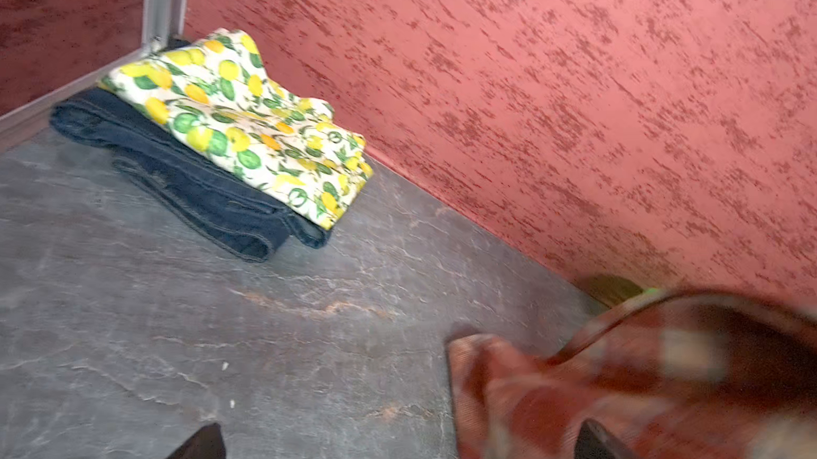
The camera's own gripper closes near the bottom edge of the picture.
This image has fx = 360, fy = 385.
For alignment with the cloth located at (204, 90), the direction of travel is left.
Along the tool axis, the cloth located at (204, 90) sits beyond the tool tip by 34 centimeters.
